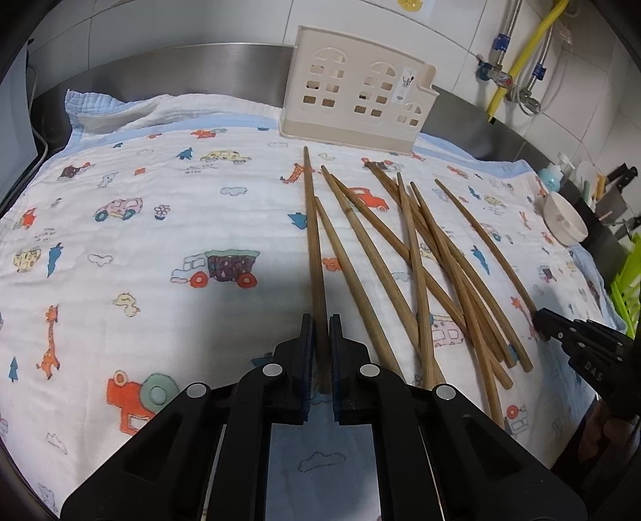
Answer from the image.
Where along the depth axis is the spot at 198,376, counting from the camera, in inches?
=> 3.9 inches or so.
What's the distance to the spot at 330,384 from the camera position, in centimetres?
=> 11.1 centimetres, roughly.
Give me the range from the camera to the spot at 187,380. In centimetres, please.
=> It's about 9.5 centimetres away.
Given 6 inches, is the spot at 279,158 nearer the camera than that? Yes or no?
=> No
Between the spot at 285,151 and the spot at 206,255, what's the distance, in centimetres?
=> My estimate is 15.8 centimetres.
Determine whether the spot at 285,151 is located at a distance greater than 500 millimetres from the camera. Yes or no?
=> No
